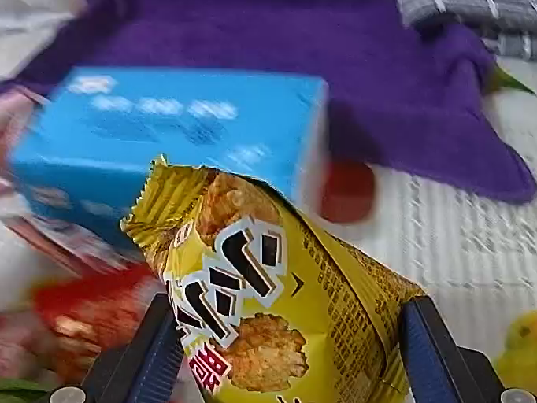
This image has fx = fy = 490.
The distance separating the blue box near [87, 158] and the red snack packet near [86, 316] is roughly eight centimetres.
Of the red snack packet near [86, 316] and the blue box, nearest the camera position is the red snack packet.
